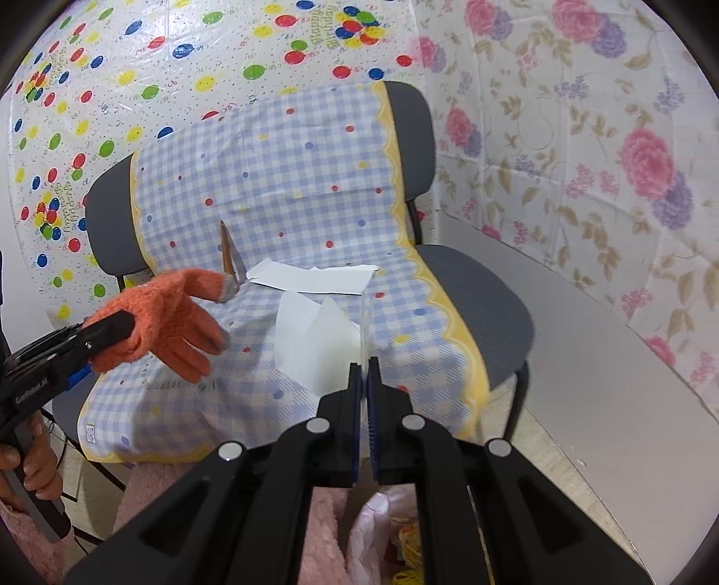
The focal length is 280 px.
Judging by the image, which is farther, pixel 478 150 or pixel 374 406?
pixel 478 150

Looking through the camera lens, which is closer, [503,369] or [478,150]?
[503,369]

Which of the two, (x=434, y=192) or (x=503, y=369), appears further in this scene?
(x=434, y=192)

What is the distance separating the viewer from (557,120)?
31.7 cm

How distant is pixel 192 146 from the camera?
0.411 meters

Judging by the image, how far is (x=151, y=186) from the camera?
0.425 meters

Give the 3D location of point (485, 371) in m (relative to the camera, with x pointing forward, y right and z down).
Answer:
(0.255, 0.128, 0.068)

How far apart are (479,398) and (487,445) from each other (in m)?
0.205

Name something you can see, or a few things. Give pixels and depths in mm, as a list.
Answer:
- chair seat [485, 288]: 355 mm
- checked cloth [287, 180]: 472 mm

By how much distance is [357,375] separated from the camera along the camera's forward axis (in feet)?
0.361

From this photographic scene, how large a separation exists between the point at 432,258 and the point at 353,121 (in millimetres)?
300

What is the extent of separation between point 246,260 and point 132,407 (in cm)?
36.6

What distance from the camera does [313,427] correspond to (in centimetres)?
7.5

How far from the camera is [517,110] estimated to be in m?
0.390

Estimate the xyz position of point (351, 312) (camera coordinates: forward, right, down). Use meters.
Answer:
(0.362, -0.009, 0.012)

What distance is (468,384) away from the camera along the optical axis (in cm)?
24.9

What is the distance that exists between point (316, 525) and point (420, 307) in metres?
0.290

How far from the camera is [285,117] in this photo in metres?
0.432
